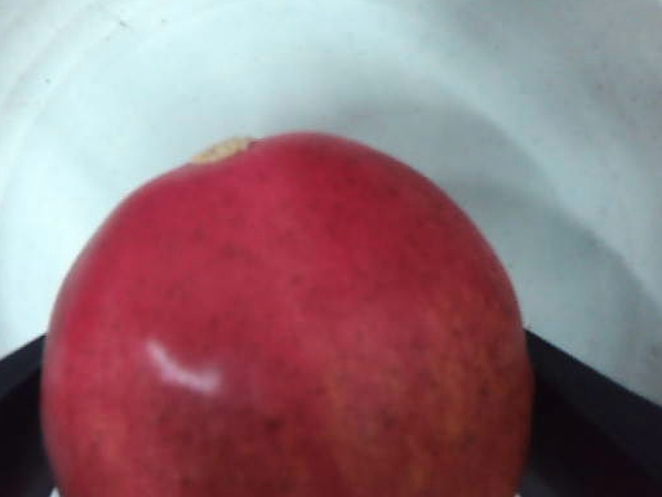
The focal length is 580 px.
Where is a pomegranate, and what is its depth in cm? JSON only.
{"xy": [288, 316], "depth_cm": 7.0}
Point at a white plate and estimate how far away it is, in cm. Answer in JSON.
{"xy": [314, 21], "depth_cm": 14.8}
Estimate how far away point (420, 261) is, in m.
0.078
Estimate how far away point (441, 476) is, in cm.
7.1
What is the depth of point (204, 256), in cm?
7.5
